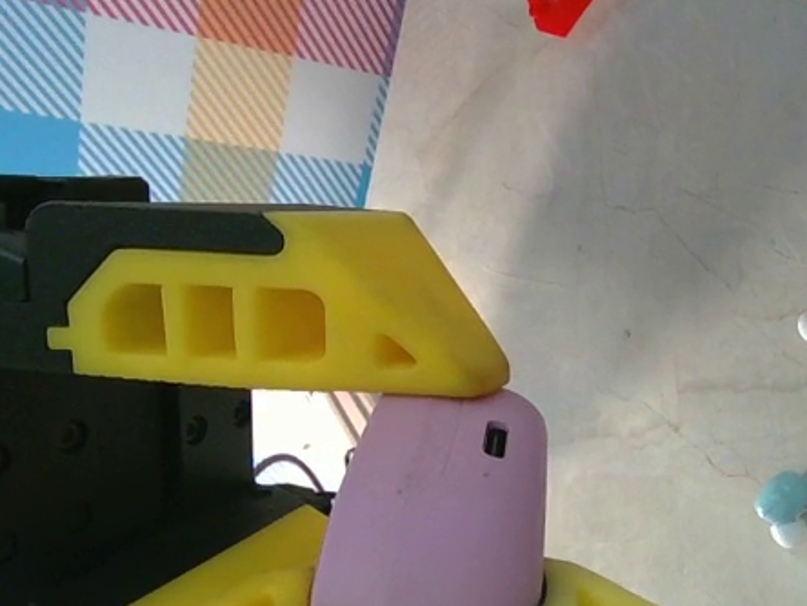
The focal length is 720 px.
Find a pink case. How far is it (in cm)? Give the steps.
Pixel: (433, 574)
Opposite edges: (315, 573), (542, 587)
Size in the image = √((542 - 315)² + (587 - 573)²) = 227 px
Real size ≈ 2.5 cm
Depth = focal length · real size / size in the image = 720 · 2.5 / 227 = 7.9 cm
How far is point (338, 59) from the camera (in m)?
0.668
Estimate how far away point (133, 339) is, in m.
0.107
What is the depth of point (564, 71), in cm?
40.5
